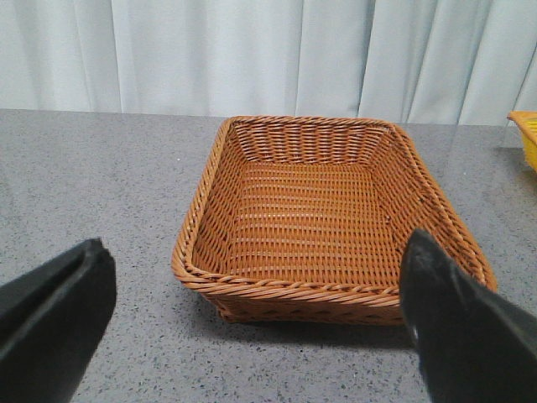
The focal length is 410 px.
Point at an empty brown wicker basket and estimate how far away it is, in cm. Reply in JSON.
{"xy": [318, 289], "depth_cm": 28.8}
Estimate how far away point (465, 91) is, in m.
0.751
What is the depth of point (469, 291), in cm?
7.8
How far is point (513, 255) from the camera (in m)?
0.435
